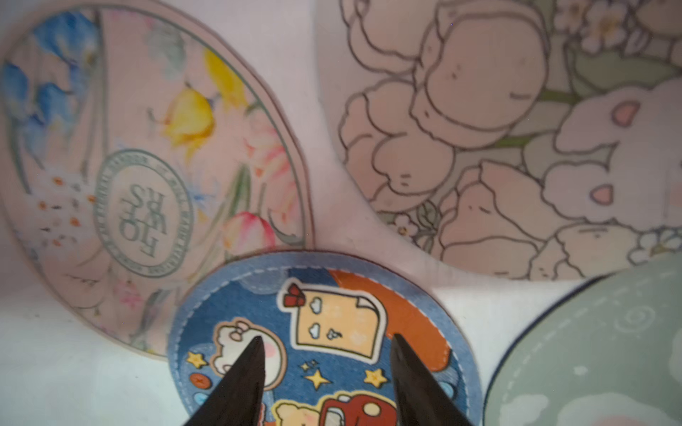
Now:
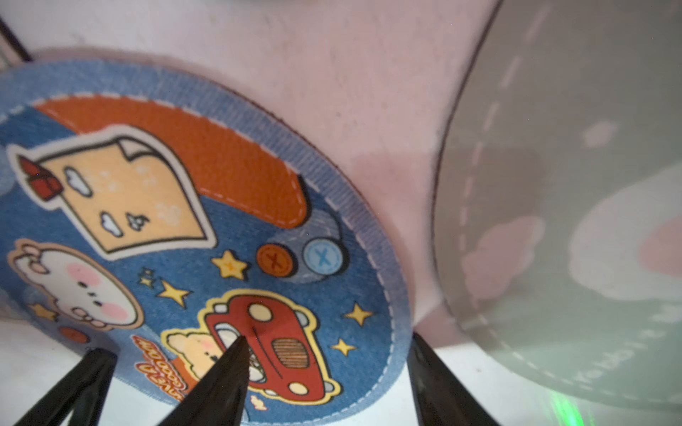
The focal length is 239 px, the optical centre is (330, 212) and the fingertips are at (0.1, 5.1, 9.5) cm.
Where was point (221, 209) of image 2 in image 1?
[392, 347]
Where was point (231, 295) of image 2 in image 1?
[360, 393]
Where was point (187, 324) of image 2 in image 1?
[307, 401]
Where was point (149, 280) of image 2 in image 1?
[308, 366]
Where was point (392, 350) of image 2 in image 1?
out of view
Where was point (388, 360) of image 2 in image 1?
out of view
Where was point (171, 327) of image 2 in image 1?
[291, 398]
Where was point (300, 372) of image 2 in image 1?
out of view
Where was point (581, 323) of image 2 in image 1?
out of view
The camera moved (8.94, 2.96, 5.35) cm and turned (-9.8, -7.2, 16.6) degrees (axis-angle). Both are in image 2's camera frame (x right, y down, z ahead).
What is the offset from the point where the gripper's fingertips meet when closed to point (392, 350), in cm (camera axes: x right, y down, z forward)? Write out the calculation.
In image 1: out of view, so can't triangulate
Depth ≈ 9.8 cm
Right of the camera ≈ 2.6 cm
Down from the camera ≈ 5.3 cm
From the fingertips = (right, down, depth) − fingertips = (2.6, 5.3, 9.8) − (0.1, 5.1, 9.5) = (2.5, 0.2, 0.3) cm
Between the fingers? maybe
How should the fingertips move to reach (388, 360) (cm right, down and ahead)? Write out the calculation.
In image 1: out of view, so can't triangulate
Depth ≈ 10.2 cm
Right of the camera ≈ 2.5 cm
Down from the camera ≈ 5.9 cm
From the fingertips = (right, down, depth) − fingertips = (2.5, 5.9, 10.2) − (0.1, 5.1, 9.5) = (2.4, 0.8, 0.7) cm
Between the fingers? maybe
